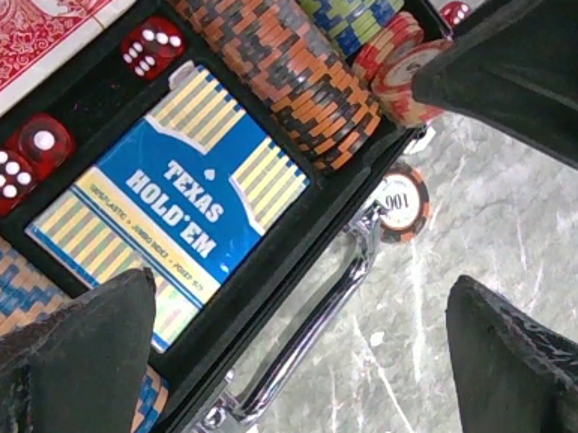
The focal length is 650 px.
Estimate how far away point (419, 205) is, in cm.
32.6
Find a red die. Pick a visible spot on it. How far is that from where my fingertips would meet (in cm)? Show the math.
Where the fingertips would meet: pixel (297, 283), depth: about 14.9 cm
Red die: pixel (155, 41), depth: about 24.6 cm
Ahead = object depth - fingertip depth = 24.6 - 14.9 = 9.7 cm
Right of the fingertips: about -5.8 cm
Down from the fingertips: about -8.0 cm
Straight-line distance = sqrt(ahead^2 + right^2 + down^2) = sqrt(9.7^2 + (-5.8)^2 + (-8.0)^2) = 13.8 cm
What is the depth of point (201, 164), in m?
0.25
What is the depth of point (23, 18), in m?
0.23
